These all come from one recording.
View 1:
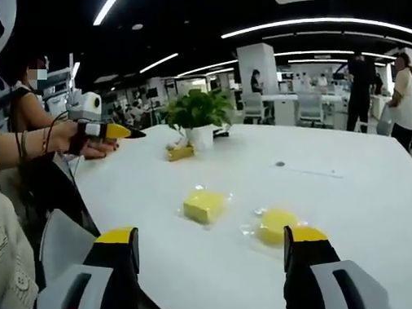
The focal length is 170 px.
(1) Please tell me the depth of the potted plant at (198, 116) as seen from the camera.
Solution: 80.5 cm
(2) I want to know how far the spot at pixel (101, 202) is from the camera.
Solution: 55.5 cm
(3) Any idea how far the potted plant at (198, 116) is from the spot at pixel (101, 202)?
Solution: 57.5 cm
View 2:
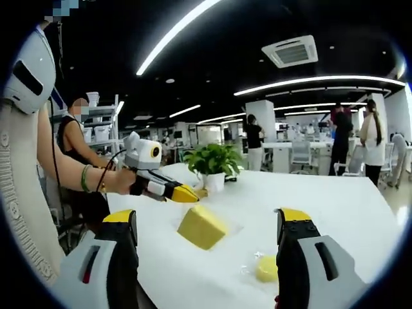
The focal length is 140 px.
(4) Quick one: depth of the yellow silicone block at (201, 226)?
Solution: 22.4 cm
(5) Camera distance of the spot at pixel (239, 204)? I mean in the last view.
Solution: 65.8 cm
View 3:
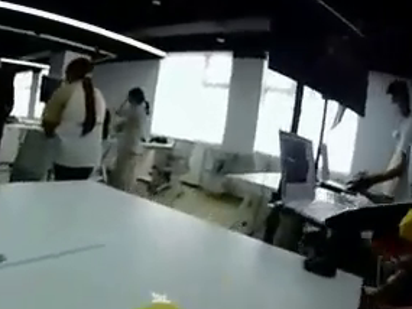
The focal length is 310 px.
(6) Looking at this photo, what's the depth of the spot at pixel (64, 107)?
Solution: 193.8 cm
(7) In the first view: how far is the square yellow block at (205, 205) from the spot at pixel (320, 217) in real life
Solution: 29.1 cm
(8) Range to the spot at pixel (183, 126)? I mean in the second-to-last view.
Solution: 602.0 cm
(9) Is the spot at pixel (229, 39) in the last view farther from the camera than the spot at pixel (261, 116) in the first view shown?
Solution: yes
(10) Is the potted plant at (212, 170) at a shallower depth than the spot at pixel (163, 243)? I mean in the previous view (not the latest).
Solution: no
